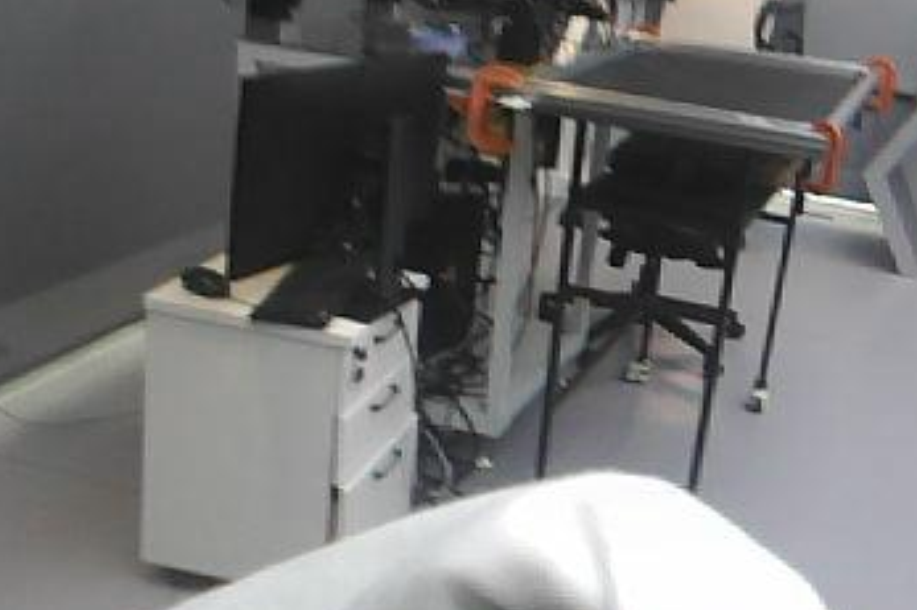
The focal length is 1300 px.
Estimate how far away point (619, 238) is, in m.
3.291
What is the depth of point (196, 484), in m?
2.452
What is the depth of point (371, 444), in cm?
251.5
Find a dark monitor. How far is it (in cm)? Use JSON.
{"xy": [334, 180], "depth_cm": 232.3}
